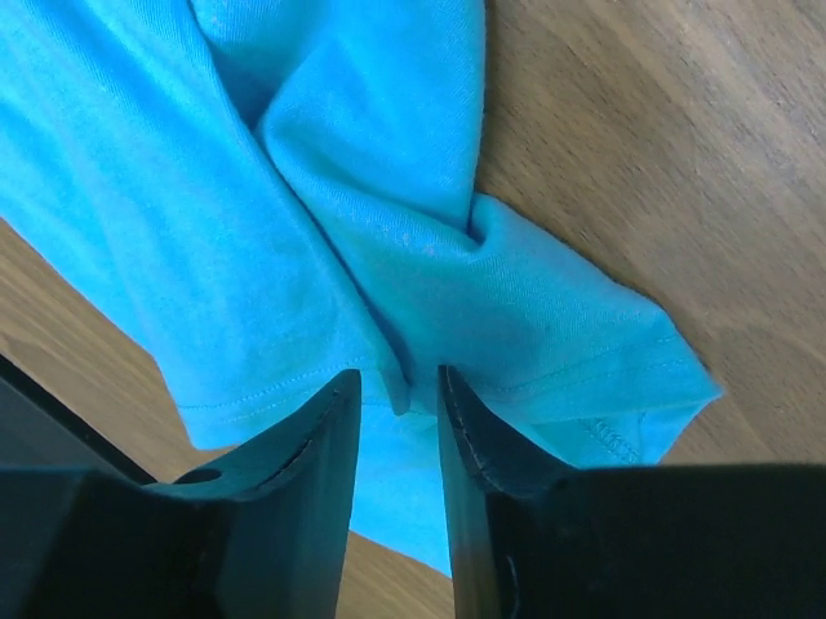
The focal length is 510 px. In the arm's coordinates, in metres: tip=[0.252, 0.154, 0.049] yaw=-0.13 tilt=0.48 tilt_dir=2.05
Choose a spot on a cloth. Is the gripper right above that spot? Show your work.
Cloth: pixel (241, 173)
Going straight down, the gripper lands at: (407, 362)
Offset right in the picture ≈ -0.039 m
Offset up in the picture ≈ 0.058 m
Picture right, in the arm's axes = (cos(yaw), sin(yaw)) = (cos(-0.13), sin(-0.13)) = (0.992, -0.130)
Picture up, in the arm's axes = (-sin(yaw), cos(yaw)) = (0.130, 0.992)
Move = offset right × picture right + offset up × picture up = -0.039 × (0.992, -0.130) + 0.058 × (0.130, 0.992) = (-0.031, 0.063) m
New position = tip + move = (0.252, 0.154) + (-0.031, 0.063) = (0.221, 0.217) m
Distance to move = √((-0.031)² + 0.063²) = 0.070 m
Lined up (within 0.02 m)? 0.070 ≥ 0.02, so no
